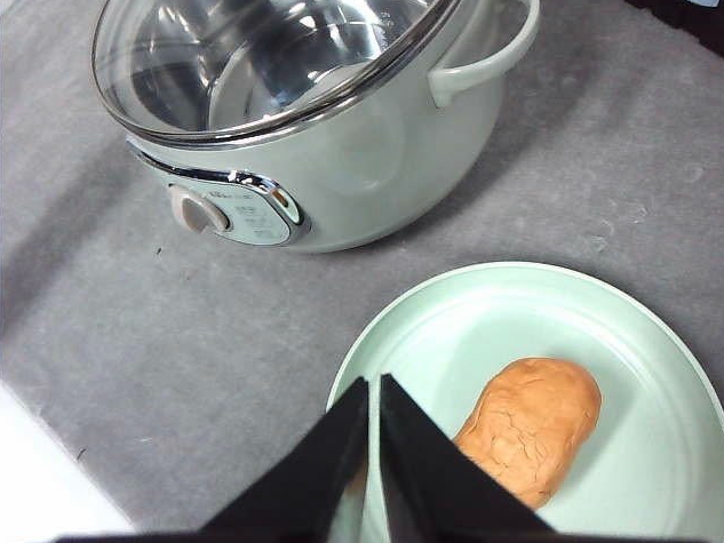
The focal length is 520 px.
Q: Give me the range from the camera to the plate at pixel column 454, row 328. A rough figure will do.
A: Roughly 31 centimetres from the viewpoint.
Q: What's the depth to point column 593, row 399? A rough figure will do.
A: Maybe 24 centimetres.
Q: Depth reading at the potato at pixel column 534, row 425? A rough figure will do.
A: Somewhere near 23 centimetres.
Q: In terms of depth, which comes first from the camera: point column 702, row 514 or point column 214, row 69?
A: It looks like point column 702, row 514 is nearer.
Q: What's the camera-distance offset of point column 503, row 184 beyond point column 565, row 504? A rough figure will do.
A: by 9 centimetres
Q: What's the distance to point column 691, row 312 from the camera position? A rough figure will do.
A: About 28 centimetres from the camera.
Q: How far is point column 698, row 97 from me, looking through this camera? A rough figure will do.
A: Roughly 34 centimetres from the viewpoint.
